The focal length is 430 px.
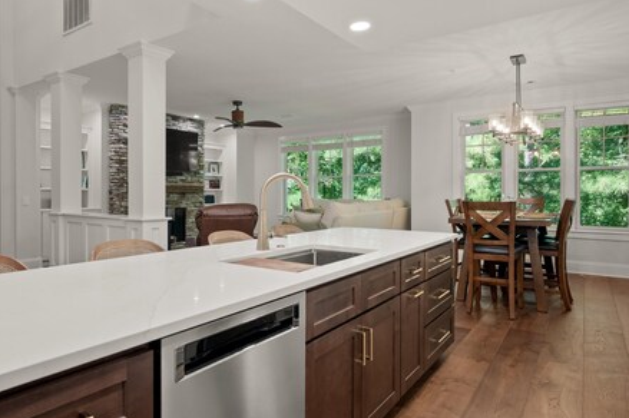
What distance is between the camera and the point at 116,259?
5.70 ft

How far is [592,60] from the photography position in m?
4.85

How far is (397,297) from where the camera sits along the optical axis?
2.03 metres

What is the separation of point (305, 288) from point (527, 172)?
5.91 meters

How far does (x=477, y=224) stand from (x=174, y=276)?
356cm

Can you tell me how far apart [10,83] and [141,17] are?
3.21 metres

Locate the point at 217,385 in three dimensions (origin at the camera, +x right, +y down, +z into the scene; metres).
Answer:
(-0.24, 0.44, 1.05)

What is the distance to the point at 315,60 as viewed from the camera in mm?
4535

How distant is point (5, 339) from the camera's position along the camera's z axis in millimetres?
782

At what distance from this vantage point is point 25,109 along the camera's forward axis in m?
5.78

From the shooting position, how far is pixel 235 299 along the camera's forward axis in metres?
1.11

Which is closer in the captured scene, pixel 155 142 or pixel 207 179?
pixel 155 142

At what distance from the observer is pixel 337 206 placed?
17.8ft

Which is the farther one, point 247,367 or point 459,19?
point 459,19

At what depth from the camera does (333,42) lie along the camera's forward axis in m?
3.91

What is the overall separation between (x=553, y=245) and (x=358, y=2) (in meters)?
3.07

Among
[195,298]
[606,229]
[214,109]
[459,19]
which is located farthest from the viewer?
[214,109]

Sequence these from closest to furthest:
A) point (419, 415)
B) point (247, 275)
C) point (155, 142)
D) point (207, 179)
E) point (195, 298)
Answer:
1. point (195, 298)
2. point (247, 275)
3. point (419, 415)
4. point (155, 142)
5. point (207, 179)

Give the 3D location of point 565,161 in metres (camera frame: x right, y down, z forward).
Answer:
(3.38, -0.66, 6.04)

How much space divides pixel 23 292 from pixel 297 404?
862 mm

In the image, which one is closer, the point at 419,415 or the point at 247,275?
the point at 247,275

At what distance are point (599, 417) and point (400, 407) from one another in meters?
0.96

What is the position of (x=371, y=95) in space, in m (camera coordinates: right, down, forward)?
(0.83, -1.69, 6.35)
